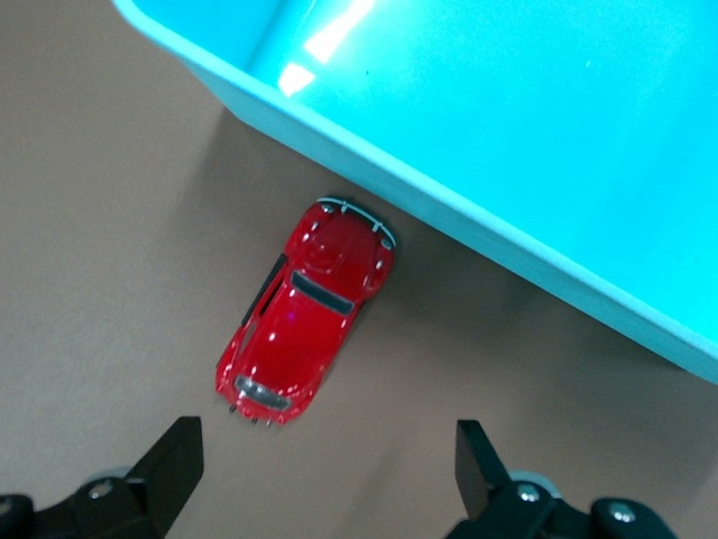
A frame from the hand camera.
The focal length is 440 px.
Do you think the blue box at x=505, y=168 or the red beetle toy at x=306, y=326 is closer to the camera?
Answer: The red beetle toy
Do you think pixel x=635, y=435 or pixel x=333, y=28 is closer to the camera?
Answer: Pixel x=333, y=28
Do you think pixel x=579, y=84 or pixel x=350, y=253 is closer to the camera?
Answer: Pixel x=350, y=253
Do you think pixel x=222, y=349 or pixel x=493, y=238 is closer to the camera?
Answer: Pixel x=493, y=238
